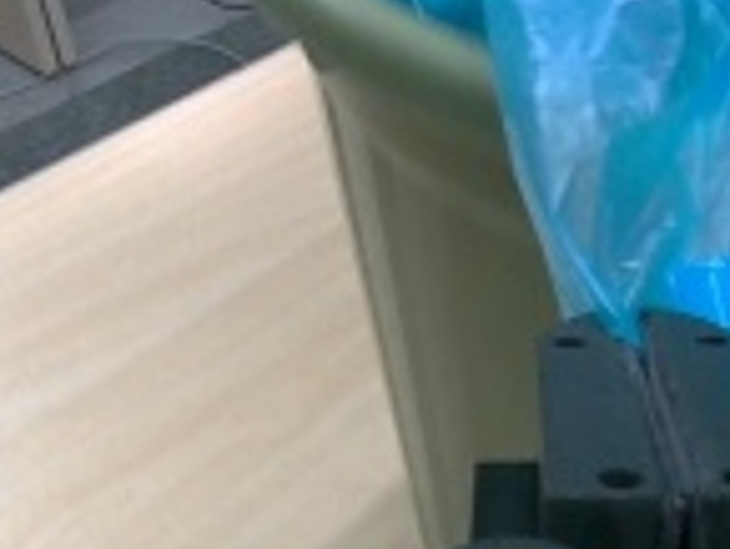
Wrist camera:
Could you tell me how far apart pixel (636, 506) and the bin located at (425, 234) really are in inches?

4.5

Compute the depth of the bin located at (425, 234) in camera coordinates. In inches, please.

7.4

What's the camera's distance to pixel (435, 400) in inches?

8.7

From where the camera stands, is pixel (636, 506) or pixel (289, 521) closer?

pixel (636, 506)

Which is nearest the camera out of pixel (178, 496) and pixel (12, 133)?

pixel (178, 496)

